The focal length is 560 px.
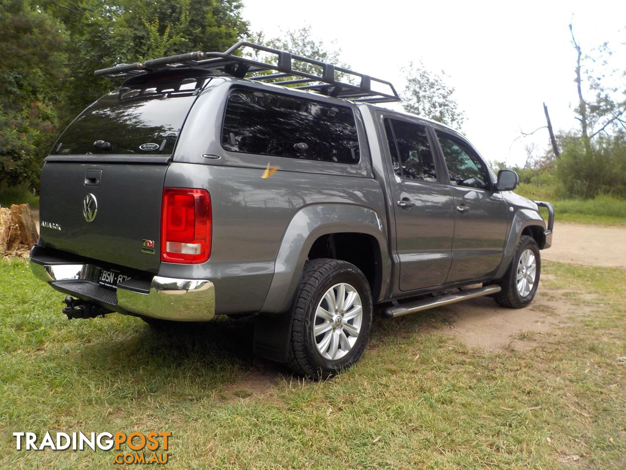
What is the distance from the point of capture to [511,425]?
317 cm

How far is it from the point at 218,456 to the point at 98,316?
2.20 m

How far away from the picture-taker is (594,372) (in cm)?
411

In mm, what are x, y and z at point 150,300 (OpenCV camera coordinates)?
(-869, 348, 3014)

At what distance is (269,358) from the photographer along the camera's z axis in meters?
3.63

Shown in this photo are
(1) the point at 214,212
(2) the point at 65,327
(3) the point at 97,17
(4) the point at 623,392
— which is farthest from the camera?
(3) the point at 97,17

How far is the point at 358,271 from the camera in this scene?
3.92 m

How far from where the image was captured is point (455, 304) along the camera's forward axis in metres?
6.43

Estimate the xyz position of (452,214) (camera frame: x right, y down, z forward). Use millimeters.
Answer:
(1197, -173, 4848)

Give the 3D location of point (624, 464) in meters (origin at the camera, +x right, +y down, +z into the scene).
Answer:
(1.56, 1.15, 2.83)

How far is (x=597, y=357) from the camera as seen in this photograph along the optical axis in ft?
14.5

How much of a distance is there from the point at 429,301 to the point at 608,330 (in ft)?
6.18

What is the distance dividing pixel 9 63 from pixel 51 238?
13.4 m

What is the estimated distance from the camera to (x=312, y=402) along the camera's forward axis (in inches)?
133

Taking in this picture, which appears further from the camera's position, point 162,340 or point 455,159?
point 455,159

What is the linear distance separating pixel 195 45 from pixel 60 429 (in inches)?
495

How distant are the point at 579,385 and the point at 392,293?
143cm

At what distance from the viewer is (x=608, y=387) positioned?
3816mm

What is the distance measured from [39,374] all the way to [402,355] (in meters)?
2.53

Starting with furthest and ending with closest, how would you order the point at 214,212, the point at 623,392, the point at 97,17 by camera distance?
the point at 97,17 > the point at 623,392 > the point at 214,212

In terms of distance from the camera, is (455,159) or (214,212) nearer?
(214,212)

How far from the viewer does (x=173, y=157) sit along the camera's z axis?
120 inches

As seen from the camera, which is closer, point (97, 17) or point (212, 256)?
point (212, 256)
